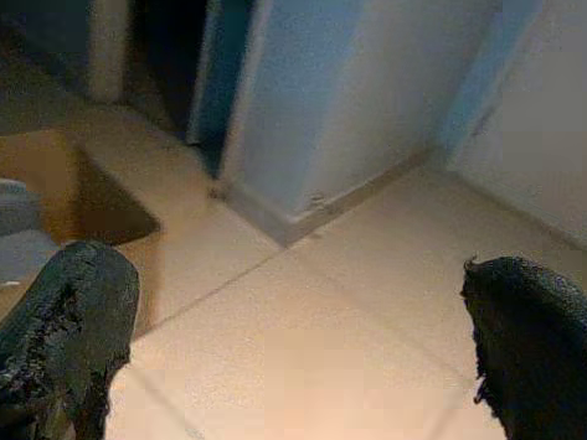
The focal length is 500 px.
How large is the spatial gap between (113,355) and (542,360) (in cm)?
6.9

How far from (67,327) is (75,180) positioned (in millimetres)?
1071

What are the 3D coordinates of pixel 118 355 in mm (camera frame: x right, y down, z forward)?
(-32, 24, 89)

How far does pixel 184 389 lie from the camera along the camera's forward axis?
94.0 cm

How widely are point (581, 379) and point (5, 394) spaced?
2.87 inches

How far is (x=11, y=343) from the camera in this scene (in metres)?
0.061

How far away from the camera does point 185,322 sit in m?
1.060

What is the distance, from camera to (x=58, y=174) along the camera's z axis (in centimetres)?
105.1

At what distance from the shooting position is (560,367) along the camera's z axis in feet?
0.238

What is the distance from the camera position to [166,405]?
910 mm

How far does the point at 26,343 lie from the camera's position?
0.062 metres

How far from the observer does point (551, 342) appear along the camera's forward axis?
0.075 m

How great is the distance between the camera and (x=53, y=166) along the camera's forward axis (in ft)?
3.407

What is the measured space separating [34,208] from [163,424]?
1.560 ft

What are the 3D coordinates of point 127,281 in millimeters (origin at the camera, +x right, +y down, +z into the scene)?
(-31, 12, 92)

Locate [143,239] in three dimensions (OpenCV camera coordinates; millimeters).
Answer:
(-251, 33, 826)
